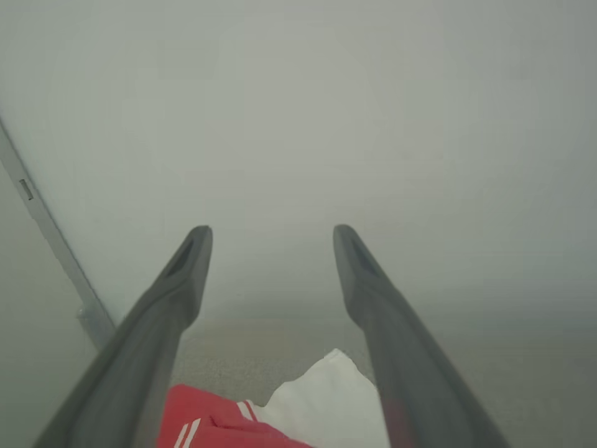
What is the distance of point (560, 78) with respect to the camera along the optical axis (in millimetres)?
328

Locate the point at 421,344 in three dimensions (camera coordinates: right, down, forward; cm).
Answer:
(2.6, 2.5, 6.6)

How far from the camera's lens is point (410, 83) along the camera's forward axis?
0.354 m

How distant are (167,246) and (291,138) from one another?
31.1 cm

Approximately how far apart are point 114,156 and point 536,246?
64.1cm

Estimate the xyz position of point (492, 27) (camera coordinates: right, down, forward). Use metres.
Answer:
(0.205, -0.207, 0.315)

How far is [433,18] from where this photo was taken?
0.320 metres

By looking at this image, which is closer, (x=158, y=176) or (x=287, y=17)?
(x=287, y=17)

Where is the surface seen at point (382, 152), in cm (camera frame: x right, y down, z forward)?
(10.9, -9.4, 39.9)

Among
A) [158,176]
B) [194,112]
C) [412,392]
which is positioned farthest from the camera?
[158,176]

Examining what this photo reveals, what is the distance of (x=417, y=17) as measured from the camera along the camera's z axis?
0.320 metres

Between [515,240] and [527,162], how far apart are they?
0.115 metres

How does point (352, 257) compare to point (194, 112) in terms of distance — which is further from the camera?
point (194, 112)

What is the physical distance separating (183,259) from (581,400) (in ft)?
1.208

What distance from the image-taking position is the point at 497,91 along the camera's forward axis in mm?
345

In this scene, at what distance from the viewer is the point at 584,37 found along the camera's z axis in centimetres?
30.6

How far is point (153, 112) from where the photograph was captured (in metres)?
0.417

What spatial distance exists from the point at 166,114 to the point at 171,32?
0.345 ft

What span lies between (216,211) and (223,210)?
0.014 meters

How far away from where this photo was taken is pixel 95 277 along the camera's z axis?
63.2 centimetres

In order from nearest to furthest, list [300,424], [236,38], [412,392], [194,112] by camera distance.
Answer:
[412,392], [300,424], [236,38], [194,112]

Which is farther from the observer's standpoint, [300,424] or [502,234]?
[502,234]

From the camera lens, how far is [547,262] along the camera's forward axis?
0.442m
